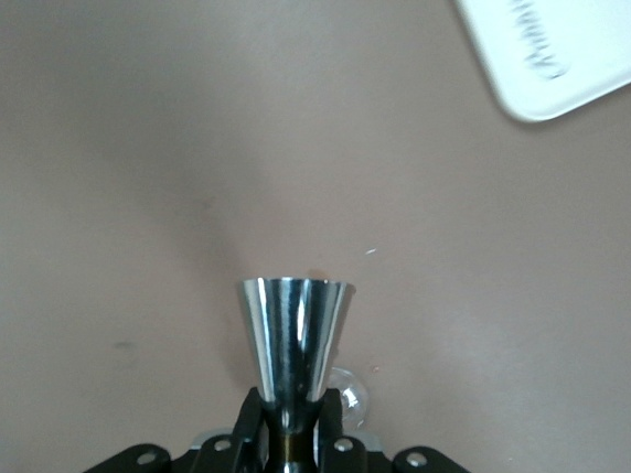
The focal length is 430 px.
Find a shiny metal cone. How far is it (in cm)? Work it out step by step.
Location: (292, 316)
Opposite edges: (296, 279), (296, 432)
Size in the image = 432 - 279 = 153 px
Real size ≈ 5.1 cm
Distance from the camera = focal length × real size / size in the image = 430 × 5.1 / 153 = 14.3 cm
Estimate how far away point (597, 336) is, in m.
0.371
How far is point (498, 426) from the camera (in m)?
0.385
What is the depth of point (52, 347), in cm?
40.5
